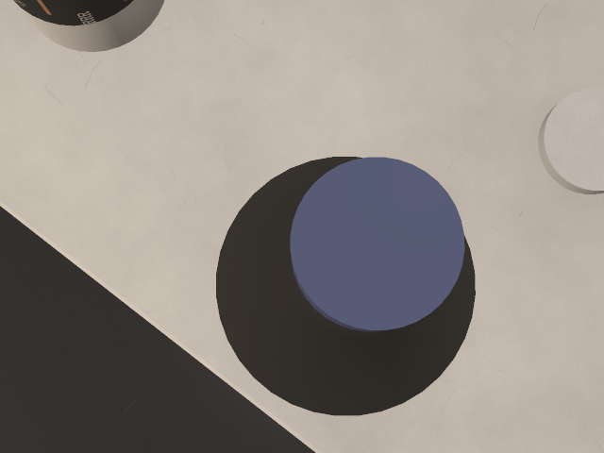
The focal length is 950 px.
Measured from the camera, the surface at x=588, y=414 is 45.5 centimetres away.
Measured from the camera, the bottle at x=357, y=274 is 16.2 centimetres away.
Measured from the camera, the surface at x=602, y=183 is 45.7 centimetres away.
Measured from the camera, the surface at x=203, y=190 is 46.8 centimetres away.
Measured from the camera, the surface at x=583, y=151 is 45.9 centimetres away.
